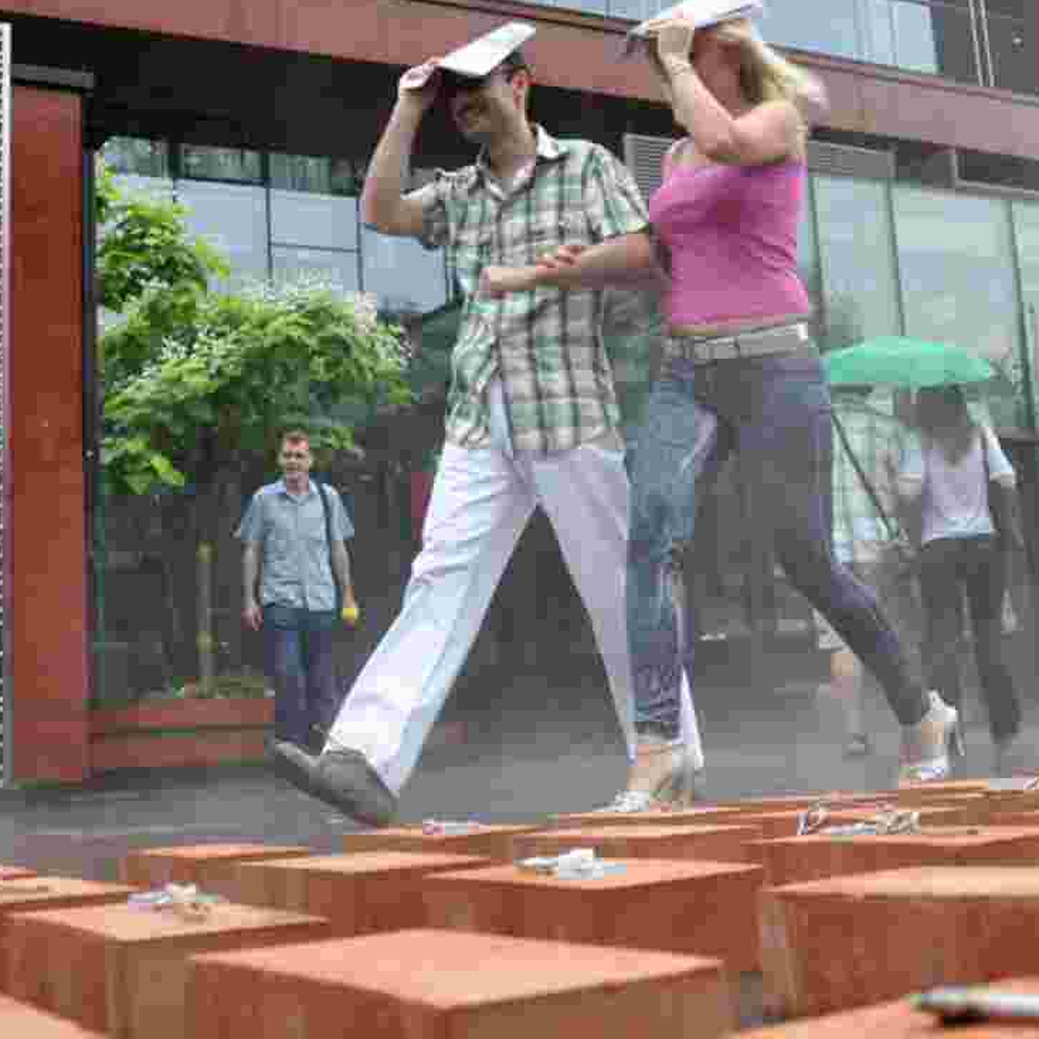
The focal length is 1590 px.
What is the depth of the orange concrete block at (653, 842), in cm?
186.9
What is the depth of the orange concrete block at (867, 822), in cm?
203.1
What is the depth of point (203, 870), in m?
2.133
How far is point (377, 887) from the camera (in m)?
1.692
